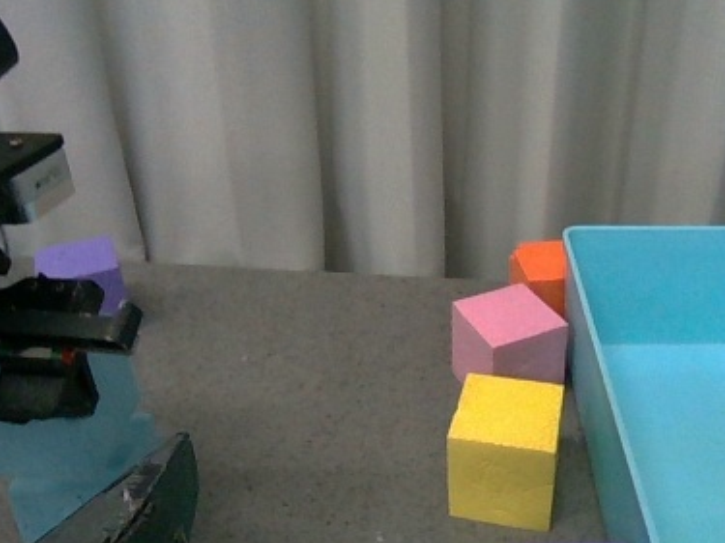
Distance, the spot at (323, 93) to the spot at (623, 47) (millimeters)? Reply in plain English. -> The distance separating the spot at (323, 93) and the spot at (623, 47) is roughly 261 millimeters.
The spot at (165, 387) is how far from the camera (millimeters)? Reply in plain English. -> The camera's distance to the spot at (165, 387) comes out to 578 millimeters.
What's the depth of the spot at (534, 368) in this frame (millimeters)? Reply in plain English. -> Measured from the camera, the spot at (534, 368) is 512 millimeters away.
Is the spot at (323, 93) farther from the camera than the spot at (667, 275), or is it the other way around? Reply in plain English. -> From the camera's viewpoint, the farther of the spot at (323, 93) and the spot at (667, 275) is the spot at (323, 93).
